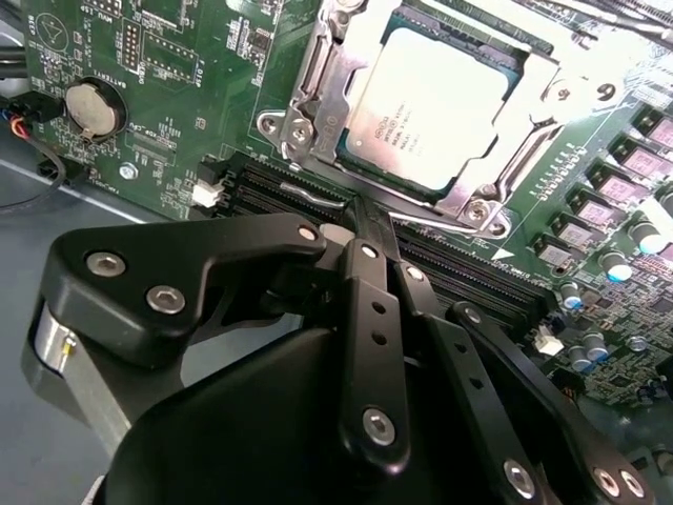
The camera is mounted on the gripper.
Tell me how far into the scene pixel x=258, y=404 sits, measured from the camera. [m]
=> Somewhere near 0.069 metres.
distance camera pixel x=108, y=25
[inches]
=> Around 5.7 inches.
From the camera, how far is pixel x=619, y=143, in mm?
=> Around 134 millimetres.
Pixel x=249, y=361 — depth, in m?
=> The camera is 0.077 metres from pixel x=249, y=361.
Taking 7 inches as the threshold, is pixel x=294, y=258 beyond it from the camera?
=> No
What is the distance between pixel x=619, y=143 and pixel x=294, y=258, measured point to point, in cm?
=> ~11.2 centimetres
